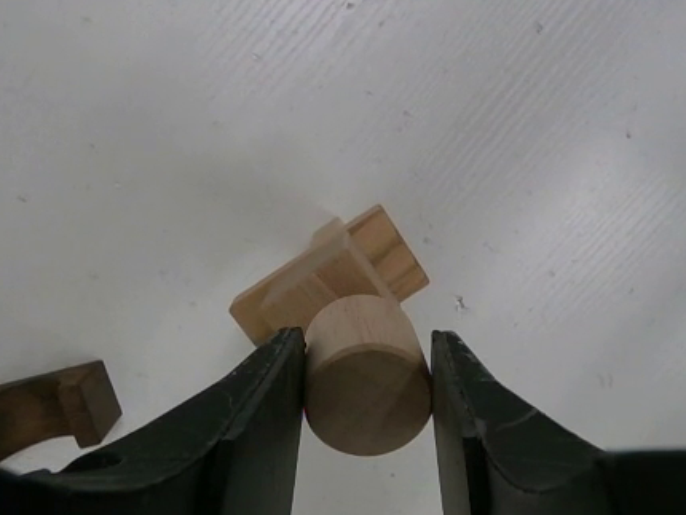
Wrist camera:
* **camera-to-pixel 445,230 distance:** 11.3 in.
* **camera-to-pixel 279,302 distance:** 6.9 in.
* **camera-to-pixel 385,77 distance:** 10.7 in.
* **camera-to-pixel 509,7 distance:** 10.5 in.
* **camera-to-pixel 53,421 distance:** 11.5 in.
